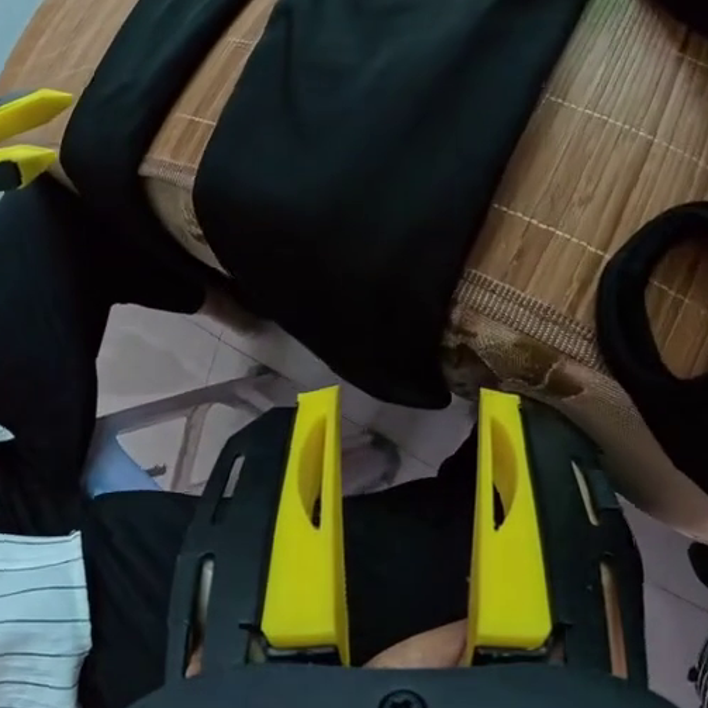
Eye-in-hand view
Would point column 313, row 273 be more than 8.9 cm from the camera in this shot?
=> yes
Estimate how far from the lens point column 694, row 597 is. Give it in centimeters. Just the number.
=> 50.8
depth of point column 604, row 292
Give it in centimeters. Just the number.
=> 13.7
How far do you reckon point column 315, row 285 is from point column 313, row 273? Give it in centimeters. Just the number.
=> 0.7
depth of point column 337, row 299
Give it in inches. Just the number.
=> 8.3
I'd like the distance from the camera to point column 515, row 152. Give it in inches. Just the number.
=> 6.4
